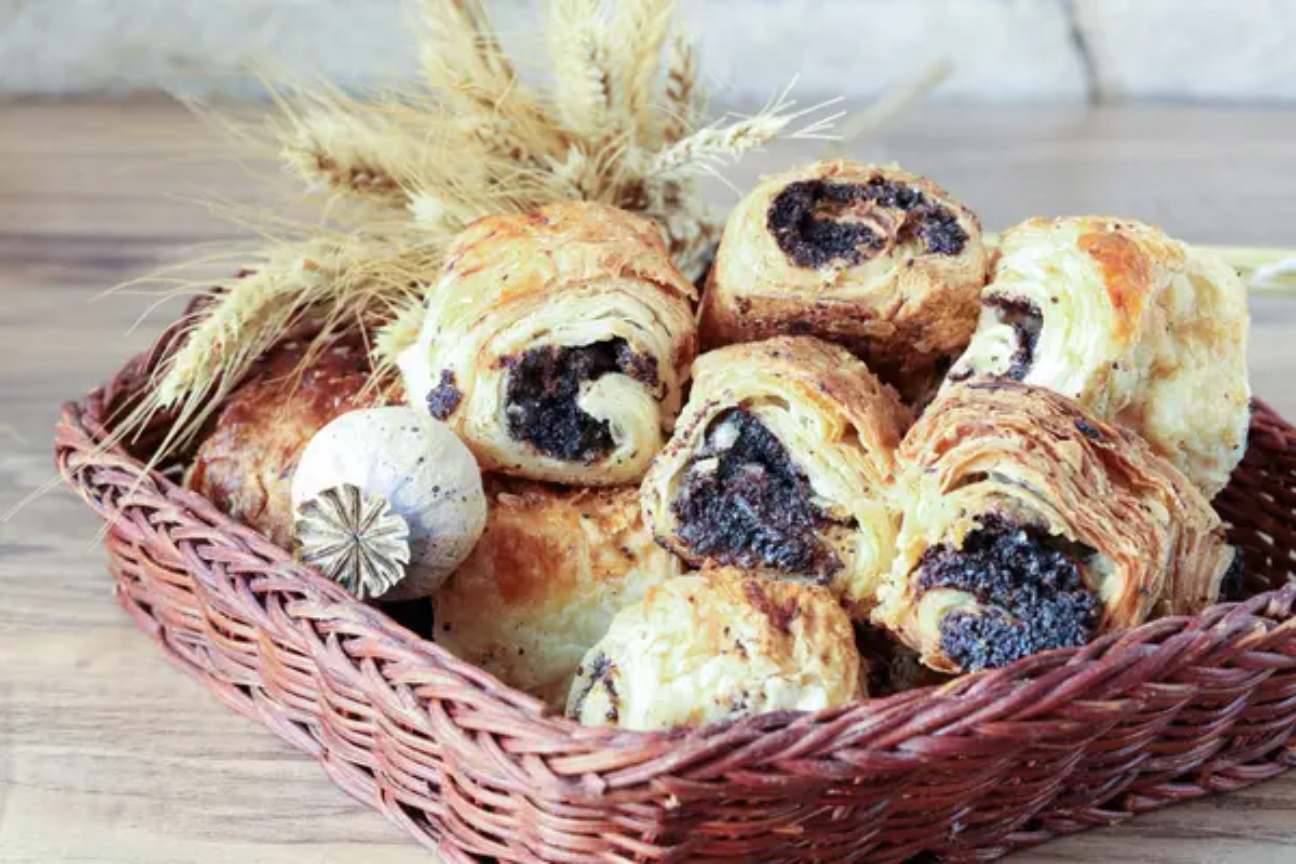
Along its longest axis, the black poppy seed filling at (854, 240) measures four centimetres.
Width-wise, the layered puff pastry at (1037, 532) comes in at five centimetres.
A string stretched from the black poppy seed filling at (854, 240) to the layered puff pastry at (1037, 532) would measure ten centimetres.
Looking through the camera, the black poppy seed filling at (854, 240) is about fifty-seven centimetres away.
